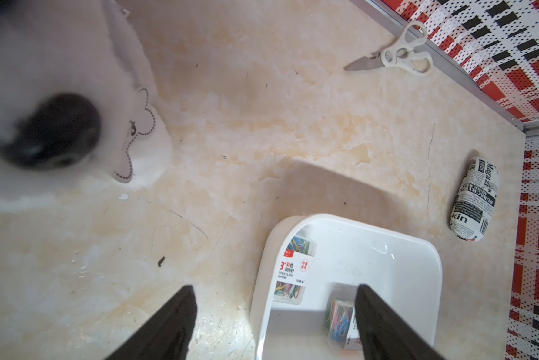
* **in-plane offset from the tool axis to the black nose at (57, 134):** Left 53 mm; up 75 mm
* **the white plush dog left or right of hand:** Left
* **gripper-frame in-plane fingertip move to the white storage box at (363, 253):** Right 128 mm; down 133 mm
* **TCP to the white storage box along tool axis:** 156 mm
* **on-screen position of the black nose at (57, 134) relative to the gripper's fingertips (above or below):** Above
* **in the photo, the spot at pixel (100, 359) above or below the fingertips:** Below
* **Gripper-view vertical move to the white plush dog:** Up
